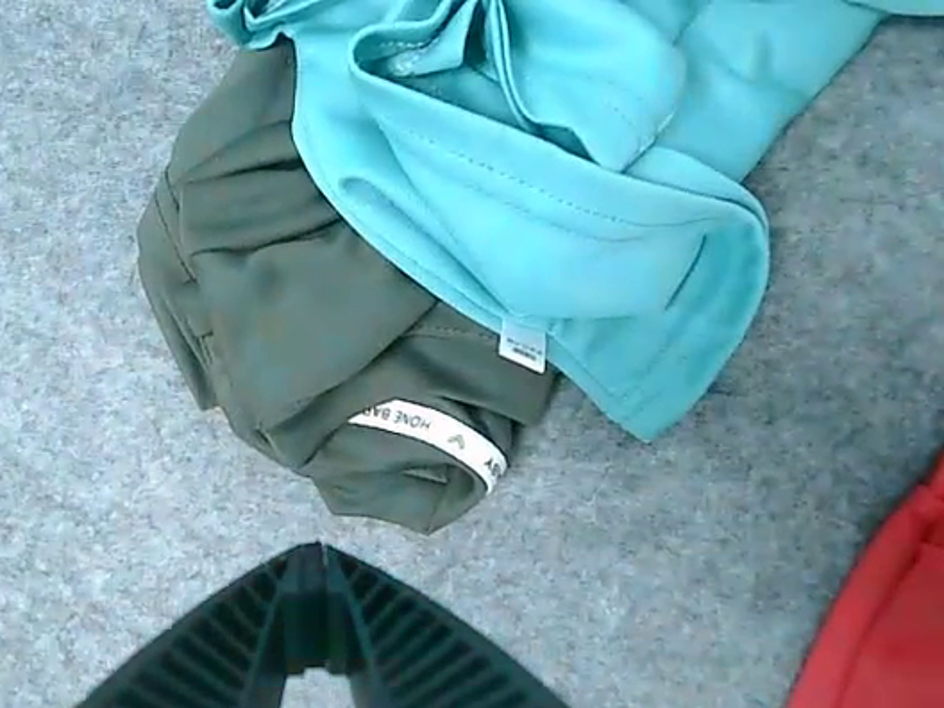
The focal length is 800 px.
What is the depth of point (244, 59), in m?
0.249
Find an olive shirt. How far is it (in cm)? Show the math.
Location: (319, 340)
Opposite edges: (177, 140), (471, 504)
Span in the image = √((471 - 177)² + (504 - 140)²) = 468 px
Real span ≈ 14.4 cm
Depth = focal length × real span / span in the image = 800 × 14.4 / 468 = 24.6 cm
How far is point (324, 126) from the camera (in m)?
0.212
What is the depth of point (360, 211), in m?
0.216
